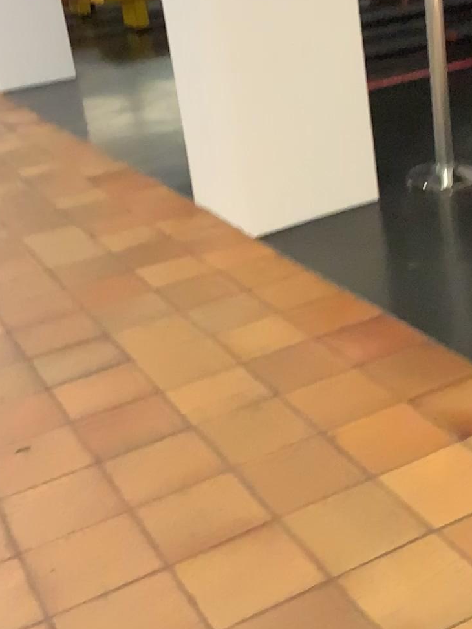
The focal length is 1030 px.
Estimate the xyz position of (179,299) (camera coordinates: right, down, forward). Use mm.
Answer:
(-189, -51, 3493)

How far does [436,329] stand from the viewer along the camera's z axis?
305 cm

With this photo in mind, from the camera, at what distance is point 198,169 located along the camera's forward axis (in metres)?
4.30

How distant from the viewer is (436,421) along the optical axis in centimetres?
258

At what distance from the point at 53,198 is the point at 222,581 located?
9.60 ft

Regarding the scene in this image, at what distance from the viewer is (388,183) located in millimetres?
4044

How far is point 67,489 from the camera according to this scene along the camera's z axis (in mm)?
2554

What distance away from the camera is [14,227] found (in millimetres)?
4473

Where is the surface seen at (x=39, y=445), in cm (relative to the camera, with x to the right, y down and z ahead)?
(-51, 33, 277)

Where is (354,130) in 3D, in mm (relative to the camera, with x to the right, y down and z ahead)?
(473, -740, 4068)

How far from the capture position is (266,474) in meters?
2.49

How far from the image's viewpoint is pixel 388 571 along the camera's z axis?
210cm

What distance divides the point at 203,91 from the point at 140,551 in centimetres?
221

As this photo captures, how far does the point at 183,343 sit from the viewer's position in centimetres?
319
